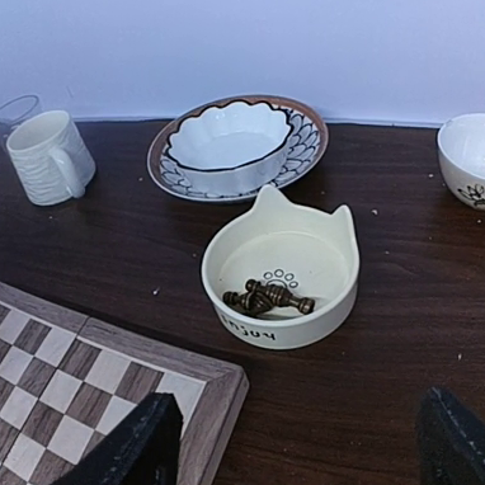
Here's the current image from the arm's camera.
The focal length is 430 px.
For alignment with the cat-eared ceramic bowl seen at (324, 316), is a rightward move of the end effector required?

Yes.

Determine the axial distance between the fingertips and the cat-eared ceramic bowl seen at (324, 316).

About 177 mm, forward only.

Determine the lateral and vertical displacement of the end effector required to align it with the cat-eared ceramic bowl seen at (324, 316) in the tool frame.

Shift 21 mm to the right and 122 mm down.

